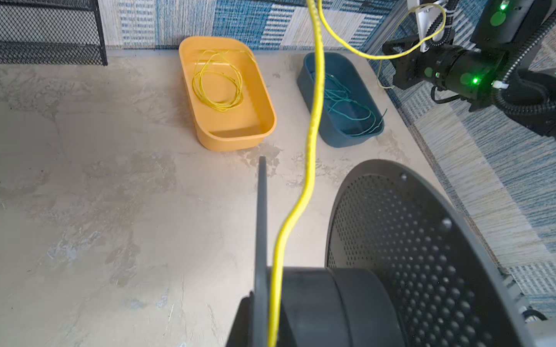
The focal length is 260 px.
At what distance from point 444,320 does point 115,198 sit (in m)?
0.456

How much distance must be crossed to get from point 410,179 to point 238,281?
0.385 m

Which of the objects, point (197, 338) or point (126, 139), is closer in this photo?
point (197, 338)

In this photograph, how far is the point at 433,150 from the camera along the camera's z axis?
807 mm

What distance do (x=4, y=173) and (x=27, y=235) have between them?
10.0 centimetres

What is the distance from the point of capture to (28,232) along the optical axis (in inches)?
13.84

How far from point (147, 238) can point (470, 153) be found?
0.809 m

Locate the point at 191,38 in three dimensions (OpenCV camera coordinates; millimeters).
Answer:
(-182, -265, 524)

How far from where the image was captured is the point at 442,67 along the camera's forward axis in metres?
0.415

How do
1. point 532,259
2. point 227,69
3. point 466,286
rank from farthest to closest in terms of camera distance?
point 532,259 > point 227,69 > point 466,286

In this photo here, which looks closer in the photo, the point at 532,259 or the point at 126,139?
the point at 126,139

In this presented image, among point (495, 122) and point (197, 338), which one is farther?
point (495, 122)

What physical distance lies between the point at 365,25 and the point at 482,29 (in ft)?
1.712

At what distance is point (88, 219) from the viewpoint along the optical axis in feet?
1.268

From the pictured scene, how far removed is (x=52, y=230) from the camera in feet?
1.193

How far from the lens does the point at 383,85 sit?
2.982 feet

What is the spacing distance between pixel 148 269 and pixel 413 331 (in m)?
0.390

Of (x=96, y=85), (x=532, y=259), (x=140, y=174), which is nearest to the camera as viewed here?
(x=140, y=174)

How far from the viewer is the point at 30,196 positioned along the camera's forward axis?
0.368 m

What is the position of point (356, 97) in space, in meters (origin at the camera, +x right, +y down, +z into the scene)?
(0.208, -0.195, 0.705)

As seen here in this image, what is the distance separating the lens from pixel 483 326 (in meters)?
0.082

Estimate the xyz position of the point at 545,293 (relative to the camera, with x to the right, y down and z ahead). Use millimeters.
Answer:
(629, 264, 657)

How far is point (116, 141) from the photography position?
0.448 metres
